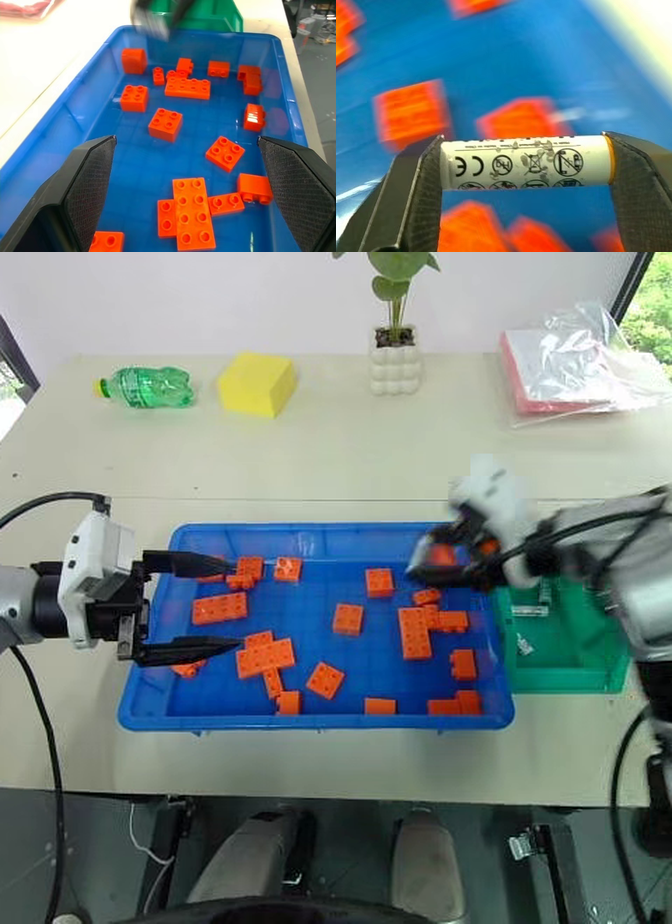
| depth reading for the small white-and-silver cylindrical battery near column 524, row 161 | 3.7 inches |
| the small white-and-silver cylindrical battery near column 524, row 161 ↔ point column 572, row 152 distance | 0.5 inches |
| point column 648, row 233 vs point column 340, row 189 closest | point column 648, row 233 |
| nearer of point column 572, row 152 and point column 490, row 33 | point column 572, row 152 |
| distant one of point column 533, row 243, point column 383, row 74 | point column 383, row 74 |
